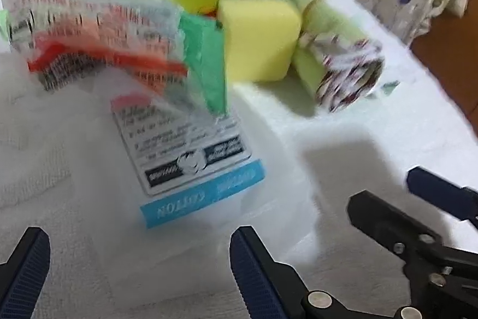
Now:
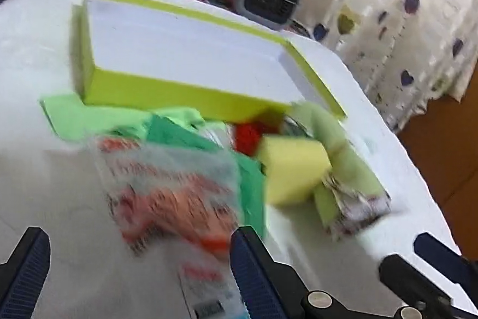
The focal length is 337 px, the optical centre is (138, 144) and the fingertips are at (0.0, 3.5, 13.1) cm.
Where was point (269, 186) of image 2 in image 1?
[230, 49]
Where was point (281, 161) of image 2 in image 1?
[239, 17]
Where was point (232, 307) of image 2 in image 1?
[194, 168]
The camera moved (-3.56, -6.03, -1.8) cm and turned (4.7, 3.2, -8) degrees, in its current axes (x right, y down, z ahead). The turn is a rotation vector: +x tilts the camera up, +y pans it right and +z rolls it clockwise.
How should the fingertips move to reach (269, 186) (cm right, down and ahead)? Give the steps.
Same point in image 1: (230, 49)
Lens distortion: small
Without the rotation = (230, 49) rotated by (-4.7, -3.2, 8) degrees = (219, 91)
Disparity in y = 91 − 186 = -95 px
Pixels from centre = 91 − 144 = -53 px
Depth = (focal length × move down − pixels from centre × move ahead) ÷ disparity = (337 × (-6.03) − (-53) × (-1.8)) ÷ (-95) = (-2032.11 − 95.4) ÷ (-95) = -2127.51 ÷ (-95) = 22.4 cm
Right of the camera ≈ 9.2 cm
Down from the camera ≈ 2.9 cm
Offset = (right, down, depth) − fingertips = (9.2, 2.9, 22.4) − (0.0, 3.5, 13.1) = (9.2, -0.6, 9.3) cm
If I closed now, would that point be between the fingertips? no
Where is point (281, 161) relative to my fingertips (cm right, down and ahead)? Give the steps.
Same point in image 1: (239, 17)
Lens distortion: too large to triangulate
Depth by eye ≈ 20.4 cm
Right of the camera ≈ 9.3 cm
Down from the camera ≈ 1.1 cm
Offset = (right, down, depth) − fingertips = (9.3, 1.1, 20.4) − (0.0, 3.5, 13.1) = (9.3, -2.4, 7.3) cm
If I closed now, would that point be between the fingertips? no
